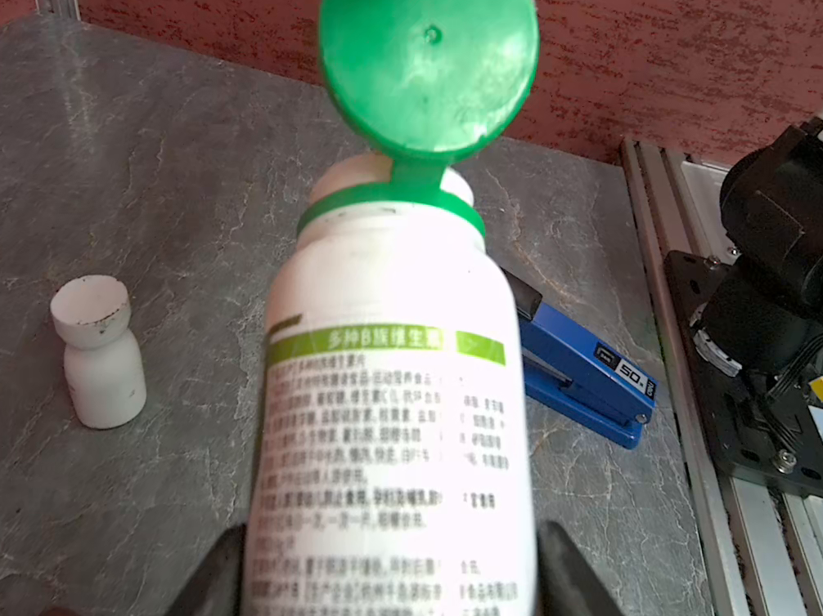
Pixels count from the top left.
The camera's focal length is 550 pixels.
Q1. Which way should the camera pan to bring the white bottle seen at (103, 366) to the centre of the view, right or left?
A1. Left.

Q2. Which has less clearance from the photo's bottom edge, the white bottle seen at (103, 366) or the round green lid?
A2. The white bottle.

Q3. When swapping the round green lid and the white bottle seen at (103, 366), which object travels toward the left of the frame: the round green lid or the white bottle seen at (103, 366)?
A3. The round green lid.

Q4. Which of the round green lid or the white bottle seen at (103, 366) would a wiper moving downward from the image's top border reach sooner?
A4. The round green lid.

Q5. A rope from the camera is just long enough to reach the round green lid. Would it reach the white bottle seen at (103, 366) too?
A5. No.

